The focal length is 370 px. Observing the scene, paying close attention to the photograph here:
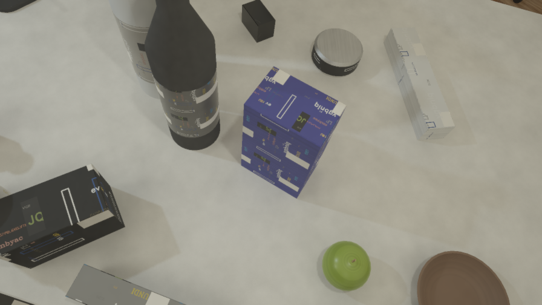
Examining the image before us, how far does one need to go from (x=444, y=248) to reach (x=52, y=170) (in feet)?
1.854

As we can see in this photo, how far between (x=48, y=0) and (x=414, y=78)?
2.139 ft

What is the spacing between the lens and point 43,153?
0.529 m

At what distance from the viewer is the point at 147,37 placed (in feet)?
1.262

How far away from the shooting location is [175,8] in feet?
1.120

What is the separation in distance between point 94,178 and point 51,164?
131mm

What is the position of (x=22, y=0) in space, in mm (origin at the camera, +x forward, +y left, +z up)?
(637, 431, 262)

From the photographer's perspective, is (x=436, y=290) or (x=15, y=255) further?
(x=436, y=290)

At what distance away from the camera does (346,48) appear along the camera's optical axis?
0.625 m

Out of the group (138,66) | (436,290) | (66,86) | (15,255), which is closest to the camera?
(15,255)

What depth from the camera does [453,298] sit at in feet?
1.602

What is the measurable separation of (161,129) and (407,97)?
40.4cm

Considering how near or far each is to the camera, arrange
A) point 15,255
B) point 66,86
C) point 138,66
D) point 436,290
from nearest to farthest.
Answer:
point 15,255
point 436,290
point 138,66
point 66,86

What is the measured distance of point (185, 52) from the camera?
1.231 feet

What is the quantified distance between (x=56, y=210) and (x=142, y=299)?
141mm

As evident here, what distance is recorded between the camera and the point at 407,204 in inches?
21.50

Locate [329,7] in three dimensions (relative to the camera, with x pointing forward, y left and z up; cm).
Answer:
(71.4, -11.5, 28.1)

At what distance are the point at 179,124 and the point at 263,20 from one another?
25.9 centimetres

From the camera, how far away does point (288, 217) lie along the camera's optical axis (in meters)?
0.520

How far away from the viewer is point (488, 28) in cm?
73.0

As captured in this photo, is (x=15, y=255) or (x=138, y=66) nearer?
(x=15, y=255)

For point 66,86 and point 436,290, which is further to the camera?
point 66,86

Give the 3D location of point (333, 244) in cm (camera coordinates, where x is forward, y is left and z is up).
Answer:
(47.1, -8.0, -11.8)
